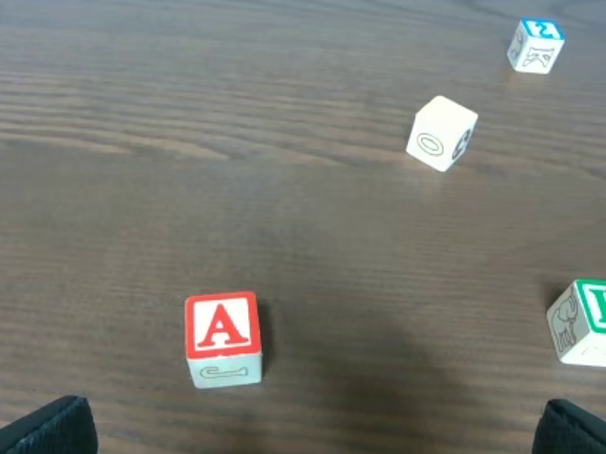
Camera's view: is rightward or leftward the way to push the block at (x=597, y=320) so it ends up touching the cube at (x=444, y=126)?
Leftward
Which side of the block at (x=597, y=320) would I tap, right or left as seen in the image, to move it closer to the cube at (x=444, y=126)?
Right
